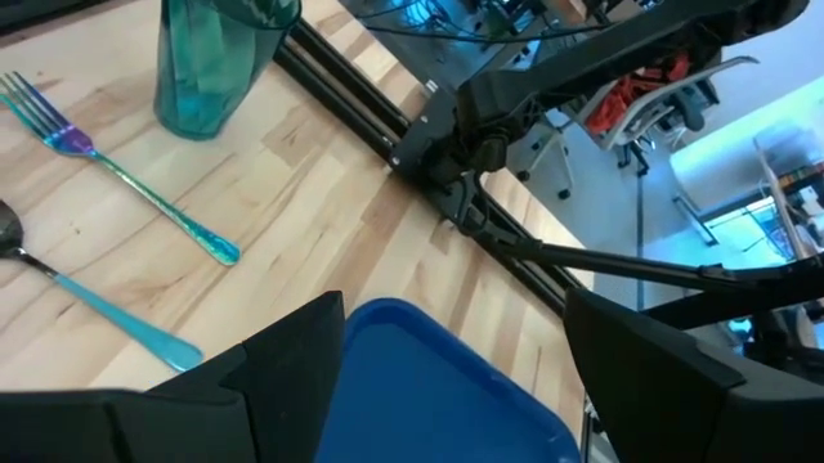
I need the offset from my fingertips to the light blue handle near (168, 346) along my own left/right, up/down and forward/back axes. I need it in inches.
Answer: left 7.7, down 5.0, forward 6.5
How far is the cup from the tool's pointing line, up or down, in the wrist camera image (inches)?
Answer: up 3.5
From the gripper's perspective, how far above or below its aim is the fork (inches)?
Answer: up 1.3
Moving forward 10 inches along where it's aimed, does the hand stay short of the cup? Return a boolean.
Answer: false
